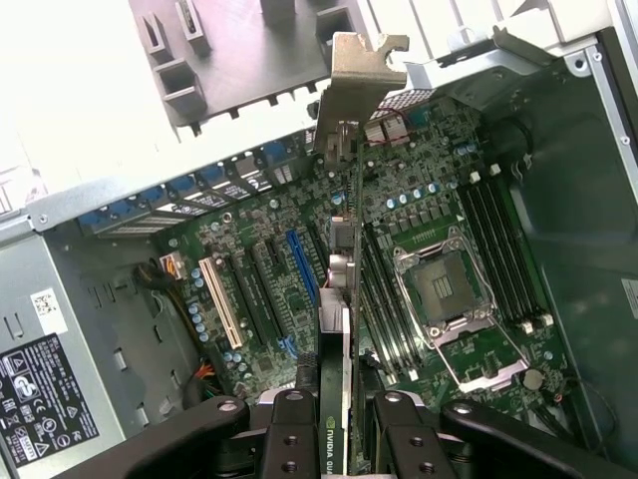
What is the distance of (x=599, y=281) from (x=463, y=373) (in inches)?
5.71

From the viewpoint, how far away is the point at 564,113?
25.8 centimetres

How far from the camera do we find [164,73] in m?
0.34

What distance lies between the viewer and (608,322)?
302 millimetres

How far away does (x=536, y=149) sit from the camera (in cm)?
31.0

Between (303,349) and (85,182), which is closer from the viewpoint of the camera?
(85,182)

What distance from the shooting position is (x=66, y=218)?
0.701 ft

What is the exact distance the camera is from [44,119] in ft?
1.24

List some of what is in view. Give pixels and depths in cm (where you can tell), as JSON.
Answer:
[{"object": "card", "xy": [348, 329]}, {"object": "CPU socket", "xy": [448, 288], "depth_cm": 37.0}]

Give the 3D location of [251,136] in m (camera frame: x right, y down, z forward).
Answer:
(-0.036, -0.059, 0.215)

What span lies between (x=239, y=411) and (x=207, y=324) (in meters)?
0.28

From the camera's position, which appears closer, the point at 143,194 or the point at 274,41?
the point at 143,194

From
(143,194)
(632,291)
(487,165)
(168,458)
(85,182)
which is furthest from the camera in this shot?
(487,165)

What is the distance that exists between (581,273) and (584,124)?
0.427ft

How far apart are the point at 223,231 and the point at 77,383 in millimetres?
179

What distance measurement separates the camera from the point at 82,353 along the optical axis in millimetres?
221

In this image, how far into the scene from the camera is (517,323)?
36.7cm

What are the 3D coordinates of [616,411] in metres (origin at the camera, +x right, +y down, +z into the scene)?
(0.257, 0.144, 0.334)
